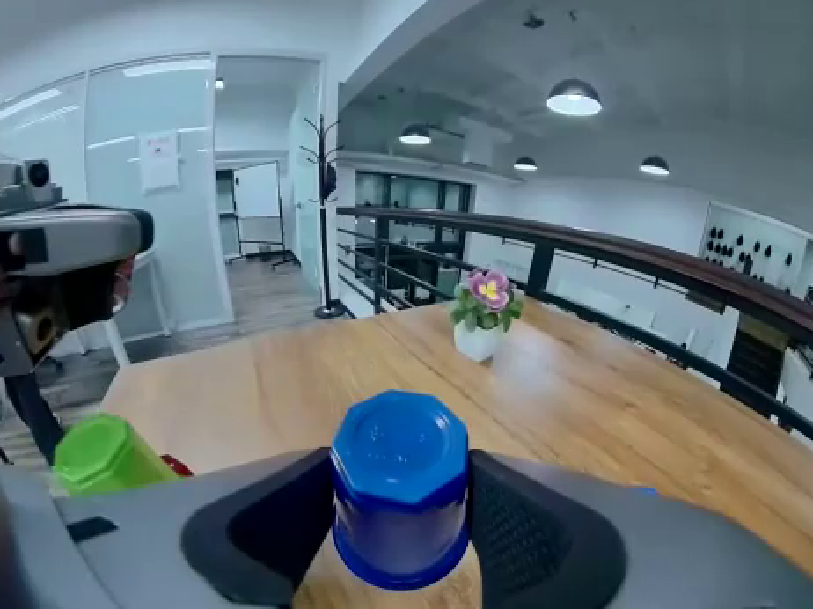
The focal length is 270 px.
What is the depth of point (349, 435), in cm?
8.8
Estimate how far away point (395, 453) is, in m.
0.083
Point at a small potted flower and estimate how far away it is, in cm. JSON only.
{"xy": [484, 305], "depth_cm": 37.1}
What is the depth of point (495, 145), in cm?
434.8
